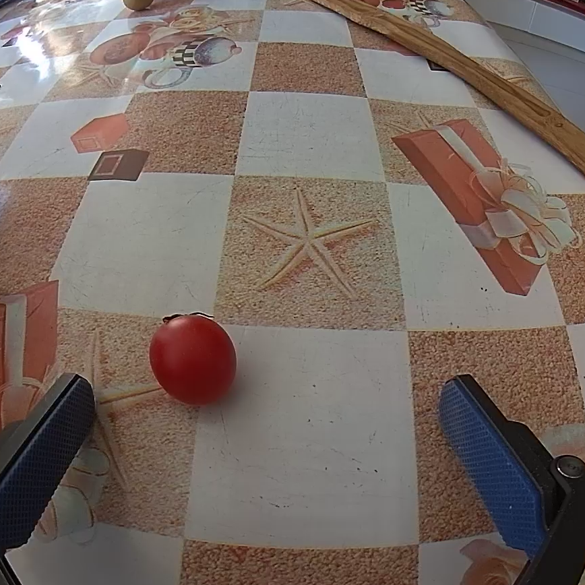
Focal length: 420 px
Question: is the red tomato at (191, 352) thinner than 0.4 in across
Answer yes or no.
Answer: no

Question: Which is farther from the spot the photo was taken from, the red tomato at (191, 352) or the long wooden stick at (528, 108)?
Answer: The long wooden stick is further.

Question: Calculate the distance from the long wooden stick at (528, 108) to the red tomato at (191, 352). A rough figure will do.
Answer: The distance is about 20 cm.

